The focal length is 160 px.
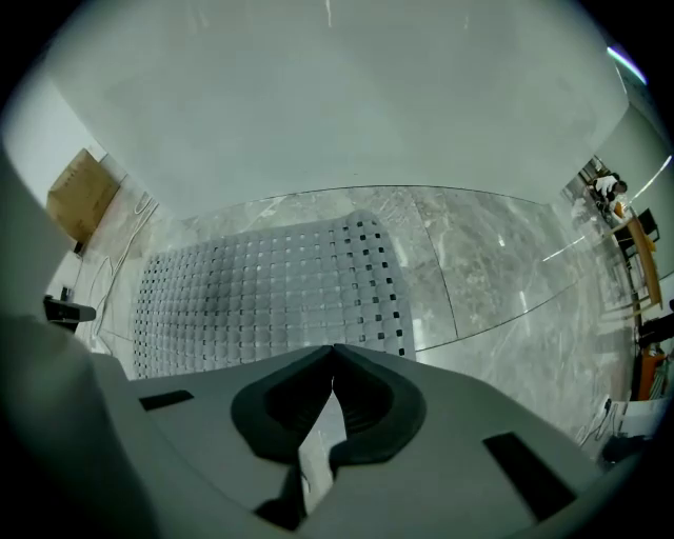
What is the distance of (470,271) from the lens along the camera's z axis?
10.09 inches

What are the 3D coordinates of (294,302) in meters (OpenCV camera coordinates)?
(-0.066, 0.059, 0.253)

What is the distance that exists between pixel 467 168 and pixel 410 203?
7.00 inches

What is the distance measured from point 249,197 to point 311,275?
25.3 centimetres

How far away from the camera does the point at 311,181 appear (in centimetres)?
32.1

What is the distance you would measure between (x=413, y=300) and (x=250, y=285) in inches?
11.25

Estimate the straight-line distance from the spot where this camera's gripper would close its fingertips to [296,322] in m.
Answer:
0.150

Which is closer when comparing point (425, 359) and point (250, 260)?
point (425, 359)

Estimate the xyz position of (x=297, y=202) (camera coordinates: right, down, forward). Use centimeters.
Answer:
(-8.3, -14.3, 33.6)

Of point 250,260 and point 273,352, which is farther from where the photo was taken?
point 250,260

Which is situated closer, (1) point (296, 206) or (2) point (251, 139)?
(2) point (251, 139)

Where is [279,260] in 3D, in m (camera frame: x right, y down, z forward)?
(-0.101, -0.011, 0.282)

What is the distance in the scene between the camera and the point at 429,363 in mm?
209

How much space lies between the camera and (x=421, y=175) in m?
0.309

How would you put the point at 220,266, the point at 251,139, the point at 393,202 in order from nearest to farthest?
the point at 251,139
the point at 220,266
the point at 393,202

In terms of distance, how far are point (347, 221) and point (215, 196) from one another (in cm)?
32.0

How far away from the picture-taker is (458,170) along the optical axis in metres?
0.282

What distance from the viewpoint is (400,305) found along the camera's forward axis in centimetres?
23.9

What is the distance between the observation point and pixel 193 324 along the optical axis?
0.241 meters

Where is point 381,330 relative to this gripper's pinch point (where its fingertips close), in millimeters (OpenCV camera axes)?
(79, 44, 121)

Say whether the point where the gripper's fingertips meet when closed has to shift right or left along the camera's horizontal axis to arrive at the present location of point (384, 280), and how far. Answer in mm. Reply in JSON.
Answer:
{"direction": "right", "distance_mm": 90}

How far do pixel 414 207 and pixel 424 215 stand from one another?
0.092ft

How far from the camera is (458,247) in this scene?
0.275 metres

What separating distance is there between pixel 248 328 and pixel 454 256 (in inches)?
15.84

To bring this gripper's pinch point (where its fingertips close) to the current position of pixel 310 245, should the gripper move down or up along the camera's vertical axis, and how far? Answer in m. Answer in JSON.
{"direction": "up", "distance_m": 0.092}

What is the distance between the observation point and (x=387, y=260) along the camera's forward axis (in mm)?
267

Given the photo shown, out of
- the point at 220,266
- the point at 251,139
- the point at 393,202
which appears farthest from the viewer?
the point at 393,202
